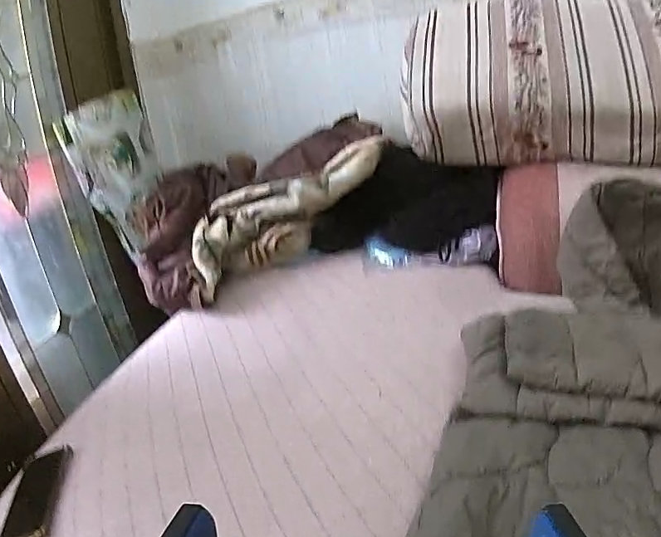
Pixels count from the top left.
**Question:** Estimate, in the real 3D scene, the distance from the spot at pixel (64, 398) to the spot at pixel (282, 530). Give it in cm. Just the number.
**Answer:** 82.2

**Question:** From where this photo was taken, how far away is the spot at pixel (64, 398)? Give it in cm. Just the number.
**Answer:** 100.7

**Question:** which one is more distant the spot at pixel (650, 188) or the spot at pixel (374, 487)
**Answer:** spot at pixel (650, 188)

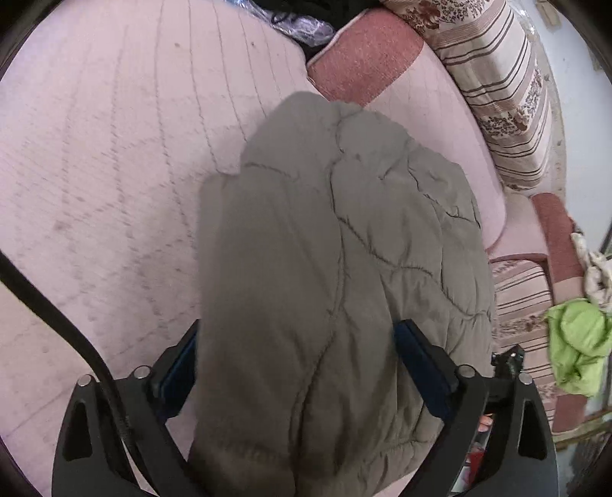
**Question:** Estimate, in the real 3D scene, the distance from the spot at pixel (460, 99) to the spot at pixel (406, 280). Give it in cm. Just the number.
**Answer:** 45.0

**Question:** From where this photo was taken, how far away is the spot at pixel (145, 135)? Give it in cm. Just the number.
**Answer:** 11.1

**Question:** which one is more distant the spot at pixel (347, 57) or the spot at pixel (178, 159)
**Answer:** spot at pixel (347, 57)

